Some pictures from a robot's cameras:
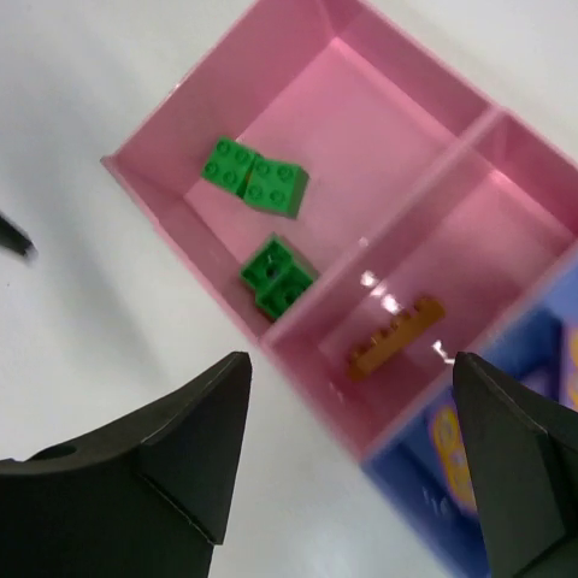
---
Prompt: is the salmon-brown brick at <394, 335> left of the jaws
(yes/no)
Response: No

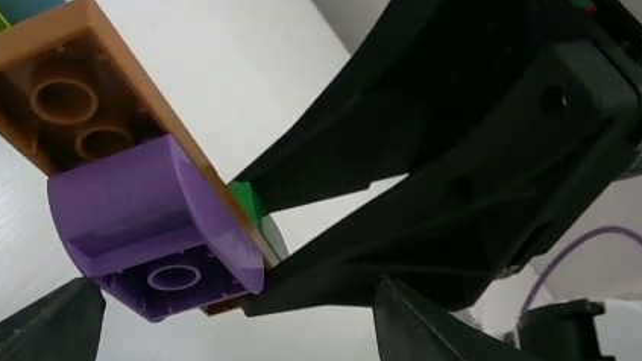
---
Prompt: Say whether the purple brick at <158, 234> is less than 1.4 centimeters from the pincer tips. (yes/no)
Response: No

